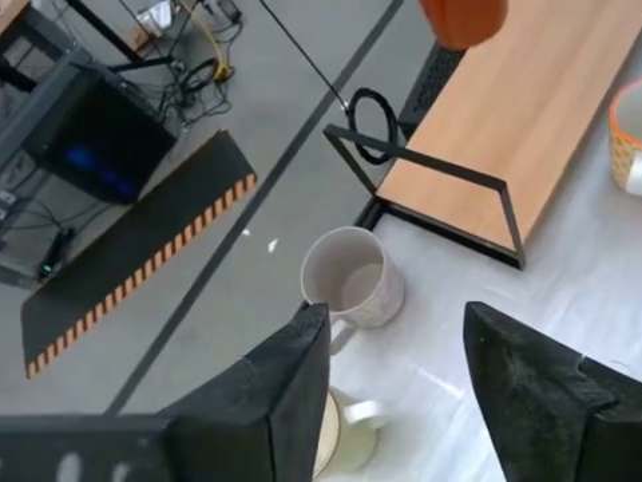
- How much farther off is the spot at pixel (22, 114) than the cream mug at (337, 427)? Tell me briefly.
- 1.81 m more distance.
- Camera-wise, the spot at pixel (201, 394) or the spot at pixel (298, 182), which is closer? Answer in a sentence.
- The nearer one is the spot at pixel (201, 394).
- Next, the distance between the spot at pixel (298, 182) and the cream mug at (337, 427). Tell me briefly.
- Estimated: 1.59 m.
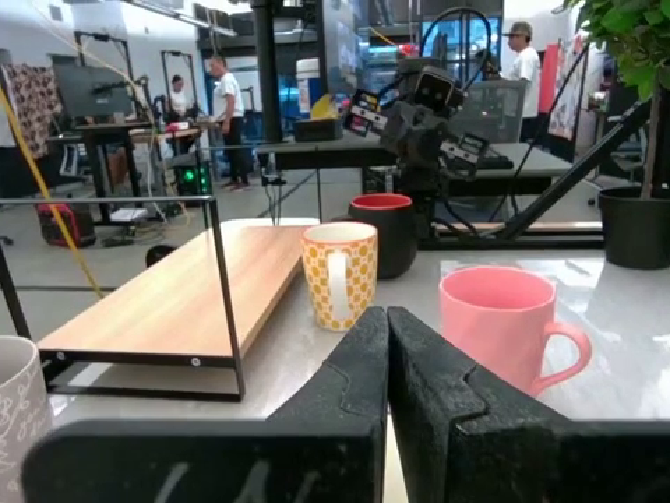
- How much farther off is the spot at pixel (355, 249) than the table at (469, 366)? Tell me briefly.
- 0.41 m more distance.
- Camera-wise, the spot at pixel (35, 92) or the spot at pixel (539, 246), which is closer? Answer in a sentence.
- The nearer one is the spot at pixel (539, 246).
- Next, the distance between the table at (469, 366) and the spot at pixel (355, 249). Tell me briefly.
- Estimated: 0.41 m.
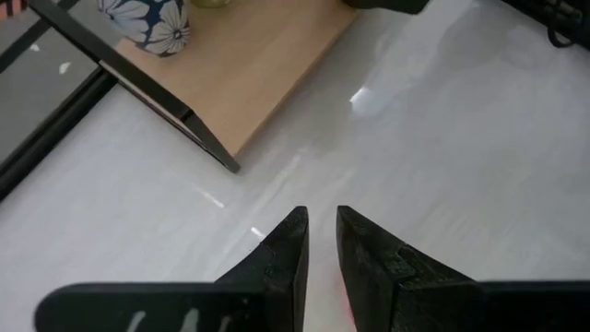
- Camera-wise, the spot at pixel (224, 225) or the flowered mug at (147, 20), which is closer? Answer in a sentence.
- The nearer one is the flowered mug at (147, 20).
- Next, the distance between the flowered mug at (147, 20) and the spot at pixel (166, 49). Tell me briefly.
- Estimated: 0.05 m.
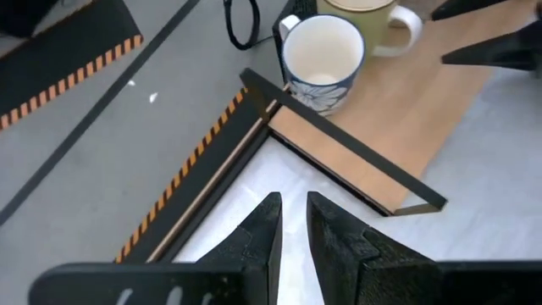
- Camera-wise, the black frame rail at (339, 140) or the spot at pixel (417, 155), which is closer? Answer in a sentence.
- The nearer one is the black frame rail at (339, 140).
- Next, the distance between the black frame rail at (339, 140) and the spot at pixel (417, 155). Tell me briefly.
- Estimated: 0.17 m.
